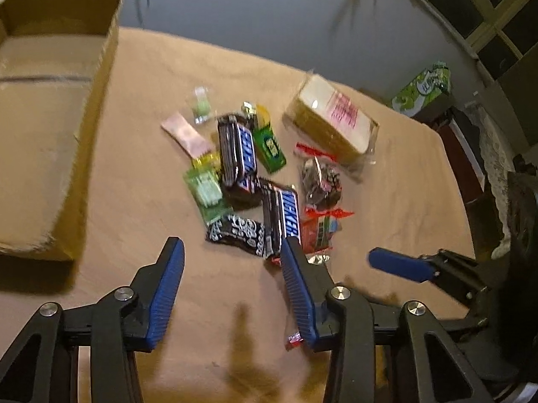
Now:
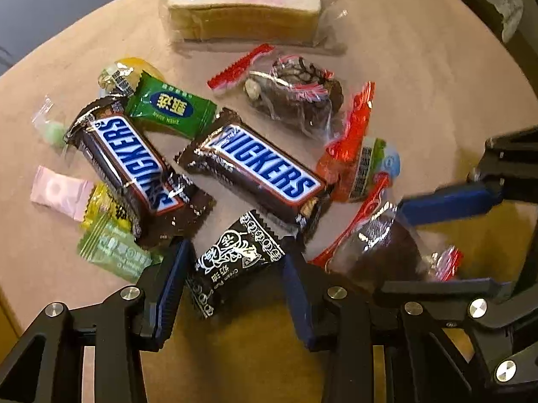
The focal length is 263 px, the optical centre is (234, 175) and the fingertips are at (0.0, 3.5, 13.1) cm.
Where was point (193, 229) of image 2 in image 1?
[244, 206]
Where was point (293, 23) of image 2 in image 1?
[346, 151]
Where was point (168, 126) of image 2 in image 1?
[264, 155]
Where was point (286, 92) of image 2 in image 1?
[317, 176]
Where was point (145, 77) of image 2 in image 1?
[268, 126]
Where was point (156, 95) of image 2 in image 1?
[268, 137]
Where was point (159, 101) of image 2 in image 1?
[268, 141]
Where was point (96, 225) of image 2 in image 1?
[201, 167]
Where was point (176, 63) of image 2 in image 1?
[279, 127]
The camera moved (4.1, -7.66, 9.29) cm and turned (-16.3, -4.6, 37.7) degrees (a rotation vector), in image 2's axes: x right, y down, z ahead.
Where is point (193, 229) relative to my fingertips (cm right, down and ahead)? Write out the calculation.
Same point in image 1: (244, 206)
Lens distortion: small
Without the rotation = (244, 206) rotated by (16.3, 4.6, -37.7) degrees = (257, 116)
Disparity in y = 116 − 229 = -113 px
Pixels from centre = 116 − 175 = -59 px
Depth = (focal length × move down − pixels from centre × move ahead) ÷ disparity = (263 × (-7.66) − (-59) × 9.29) ÷ (-113) = (-2014.58 − (-548.11)) ÷ (-113) = -1466.47 ÷ (-113) = 13.0 cm
Right of the camera = (x − centre x) × depth ÷ focal length = (193 − 234) × 13.0 ÷ 263 = -2.0 cm
Down from the camera = (y − centre y) × depth ÷ focal length = (229 − 175) × 13.0 ÷ 263 = 2.7 cm
Offset = (right, down, depth) − fingertips = (-2.0, 2.7, 13.0) − (0.0, 3.5, 13.1) = (-2.0, -0.8, -0.1) cm
Would the fingertips close on that exact spot? maybe
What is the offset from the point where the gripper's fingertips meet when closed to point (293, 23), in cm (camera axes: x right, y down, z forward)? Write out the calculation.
Same point in image 1: (346, 151)
Lens distortion: too large to triangulate
Depth by eye ≈ 14.1 cm
Right of the camera ≈ 3.7 cm
Down from the camera ≈ -9.5 cm
Offset = (right, down, depth) − fingertips = (3.7, -9.5, 14.1) − (0.0, 3.5, 13.1) = (3.7, -13.0, 1.0) cm
Would the fingertips close on that exact spot? no
